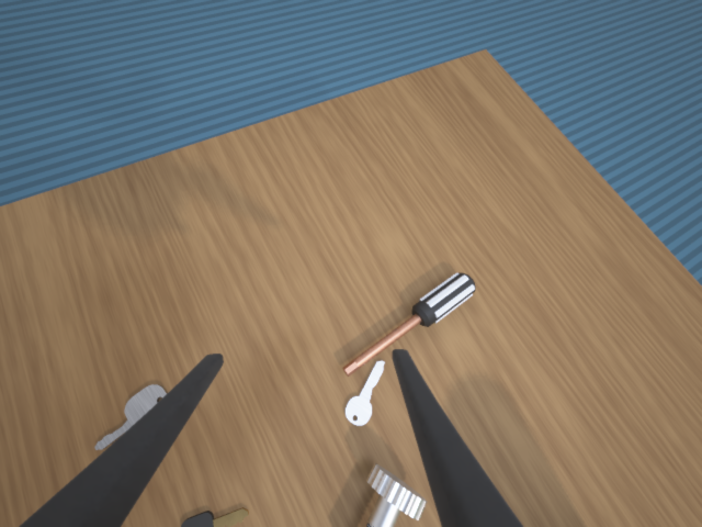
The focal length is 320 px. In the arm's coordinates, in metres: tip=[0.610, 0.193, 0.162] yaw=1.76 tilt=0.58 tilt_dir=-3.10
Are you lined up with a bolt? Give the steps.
Bolt: pixel (394, 496)
Where the gripper would land: (309, 369)
Error right in the image ≈ 0.052 m
Error up in the image ≈ -0.075 m
Image right, in the arm's axes = (cos(yaw), sin(yaw)) = (cos(1.76), sin(1.76)) = (-0.188, 0.982)
Image up, in the arm's axes = (-sin(yaw), cos(yaw)) = (-0.982, -0.188)
Move = error right × image right + error up × image up = 0.052 × (-0.188, 0.982) + (-0.075) × (-0.982, -0.188) = (0.064, 0.065) m
Goal = tip + move = (0.610, 0.193) + (0.064, 0.065) = (0.674, 0.258) m
Length of the move = √(0.064² + 0.065²) = 0.091 m
Lined up (within 0.02 m)? 0.091 ≥ 0.02, so no
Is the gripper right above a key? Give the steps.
Key: pixel (363, 400)
Where the gripper would land: (309, 369)
Error right in the image ≈ 0.040 m
Error up in the image ≈ -0.023 m
Image right, in the arm's axes = (cos(yaw), sin(yaw)) = (cos(1.76), sin(1.76)) = (-0.188, 0.982)
Image up, in the arm's axes = (-sin(yaw), cos(yaw)) = (-0.982, -0.188)
Move = error right × image right + error up × image up = 0.040 × (-0.188, 0.982) + (-0.023) × (-0.982, -0.188) = (0.015, 0.044) m
Goal = tip + move = (0.610, 0.193) + (0.015, 0.044) = (0.625, 0.237) m
Length of the move = √(0.015² + 0.044²) = 0.046 m
Lined up (within 0.02 m)? 0.046 ≥ 0.02, so no
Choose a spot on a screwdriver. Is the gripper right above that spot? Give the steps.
Screwdriver: pixel (422, 315)
Where the gripper would land: (309, 369)
Error right in the image ≈ 0.088 m
Error up in the image ≈ 0.037 m
Image right, in the arm's axes = (cos(yaw), sin(yaw)) = (cos(1.76), sin(1.76)) = (-0.188, 0.982)
Image up, in the arm's axes = (-sin(yaw), cos(yaw)) = (-0.982, -0.188)
Move = error right × image right + error up × image up = 0.088 × (-0.188, 0.982) + 0.037 × (-0.982, -0.188) = (-0.053, 0.079) m
Goal = tip + move = (0.610, 0.193) + (-0.053, 0.079) = (0.557, 0.272) m
Length of the move = √((-0.053)² + 0.079²) = 0.095 m
Lined up (within 0.02 m)? 0.095 ≥ 0.02, so no
